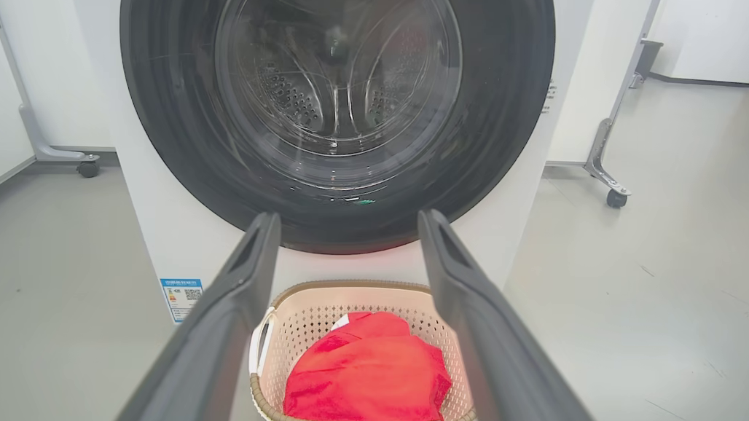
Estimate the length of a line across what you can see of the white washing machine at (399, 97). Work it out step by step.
Actual size ≈ 55.0 cm
Opposite edges: (105, 97), (561, 97)
Size in the image = 561 - 105 = 456 px
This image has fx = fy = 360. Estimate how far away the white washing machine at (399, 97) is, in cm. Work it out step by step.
Depth = focal length × actual size / size in the image = 360 × 55.0 / 456 = 43.4 cm
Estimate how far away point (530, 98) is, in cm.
37.0
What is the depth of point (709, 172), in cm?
127.3
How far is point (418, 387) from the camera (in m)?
0.435
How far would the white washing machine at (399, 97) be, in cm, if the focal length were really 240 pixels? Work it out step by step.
Depth = focal length × actual size / size in the image = 240 × 55.0 / 456 = 28.9 cm
